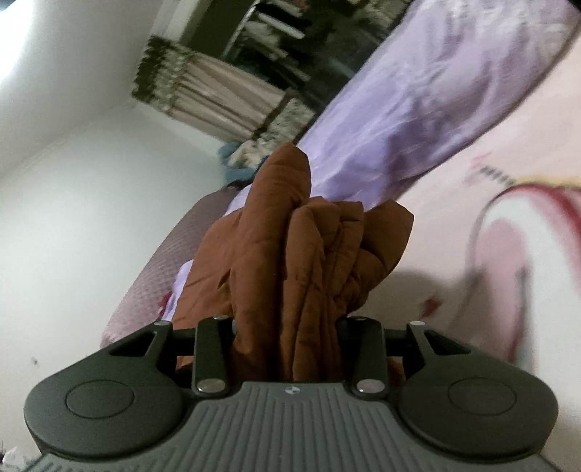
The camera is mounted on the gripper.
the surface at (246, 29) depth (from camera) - 223.2cm
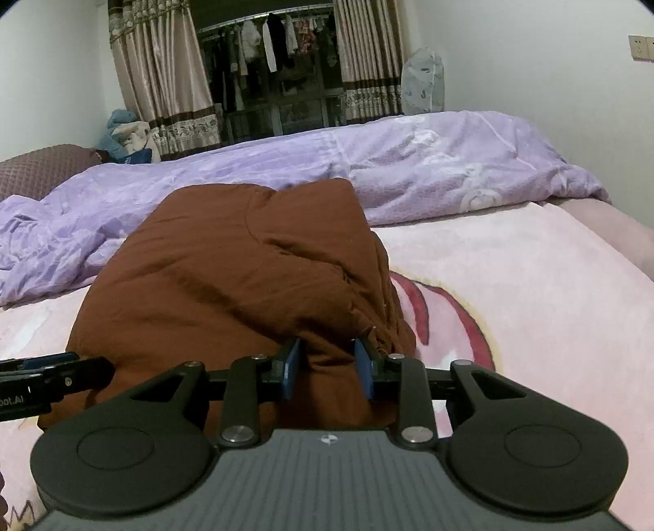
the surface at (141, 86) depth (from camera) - 181.9cm
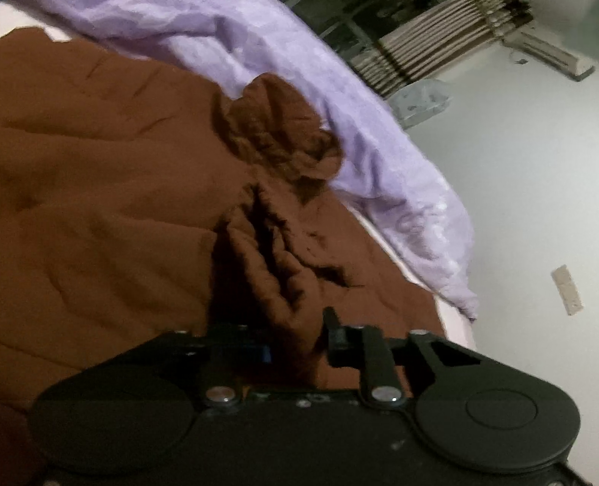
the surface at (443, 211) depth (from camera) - 70.4cm
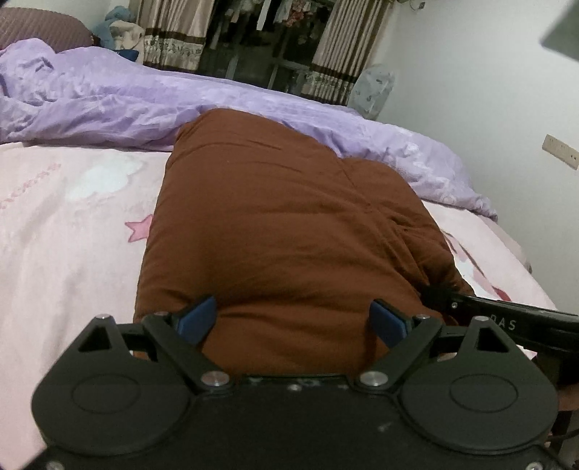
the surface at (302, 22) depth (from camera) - 243.8cm
